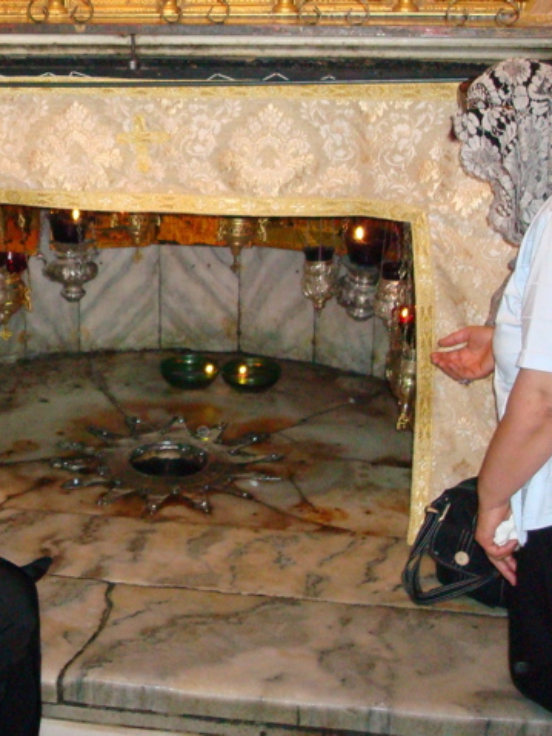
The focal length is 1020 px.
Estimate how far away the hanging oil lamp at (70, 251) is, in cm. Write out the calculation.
Edge pixels: (75, 210), (68, 302)
Physical size: about 33.9 cm
Size in the image = sqrt((75 - 68)^2 + (302 - 210)^2) = 92 px
Depth = focal length * physical size / size in the image = 1020 * 33.9 / 92 = 375.8 cm
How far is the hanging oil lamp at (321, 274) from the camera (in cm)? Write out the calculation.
Edge pixels: (320, 245), (317, 311)
Physical size: about 23.2 cm
Size in the image = sqrt((320 - 317)^2 + (311 - 245)^2) = 66 px
Depth = focal length * physical size / size in the image = 1020 * 23.2 / 66 = 358.5 cm
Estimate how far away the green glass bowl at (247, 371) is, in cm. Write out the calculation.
Edge pixels: (221, 371), (281, 375)
Physical size: about 25.5 cm
Size in the image = sqrt((281 - 221)^2 + (375 - 371)^2) = 60 px
Depth = focal length * physical size / size in the image = 1020 * 25.5 / 60 = 433.5 cm
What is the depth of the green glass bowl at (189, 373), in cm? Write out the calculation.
Edge pixels: (159, 371), (218, 371)
Physical size: about 25.3 cm
Size in the image = 218 - 159 = 59 px
Depth = focal length * physical size / size in the image = 1020 * 25.3 / 59 = 437.4 cm
